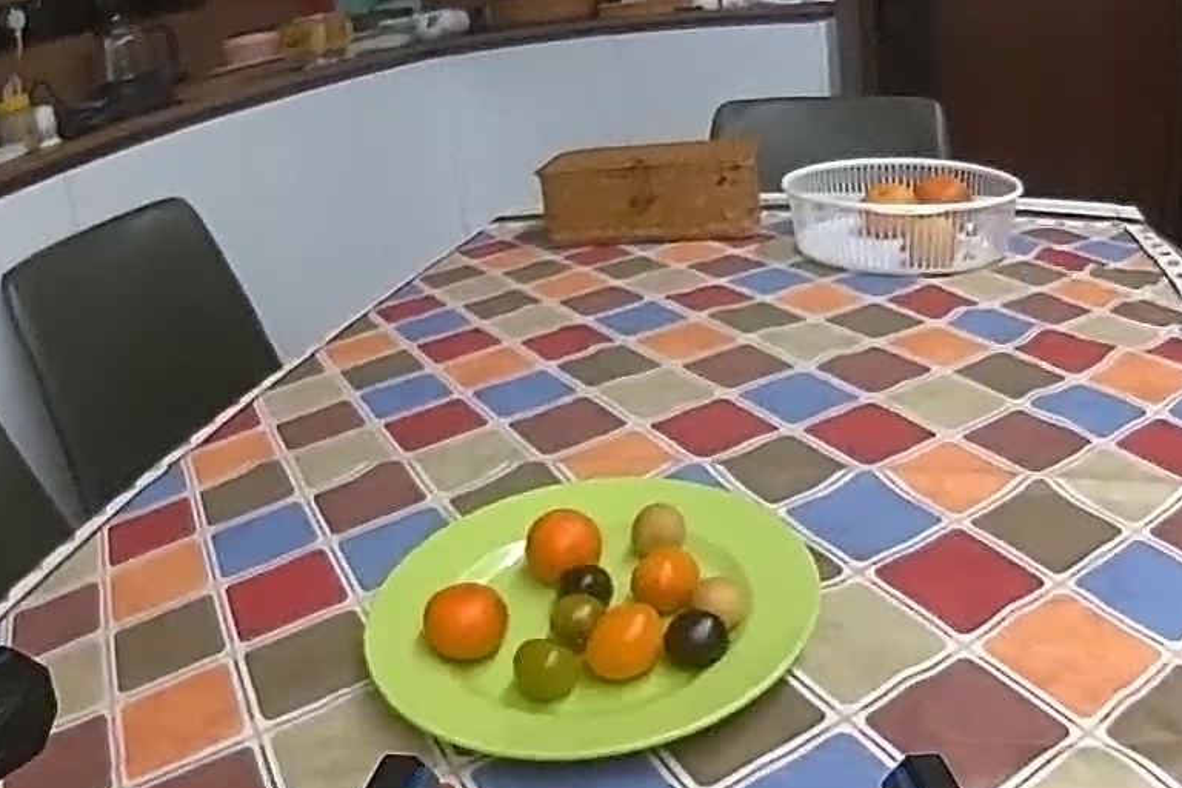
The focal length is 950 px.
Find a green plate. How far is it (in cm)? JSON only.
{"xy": [479, 710], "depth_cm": 40.6}
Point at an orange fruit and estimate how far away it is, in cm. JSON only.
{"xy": [462, 621], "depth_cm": 43.3}
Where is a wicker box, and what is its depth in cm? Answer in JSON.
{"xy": [693, 190], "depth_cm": 105.4}
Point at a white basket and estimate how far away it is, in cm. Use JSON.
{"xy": [847, 231], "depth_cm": 91.2}
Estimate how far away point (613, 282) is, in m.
0.97
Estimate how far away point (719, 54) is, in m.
1.92
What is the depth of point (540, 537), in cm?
48.7
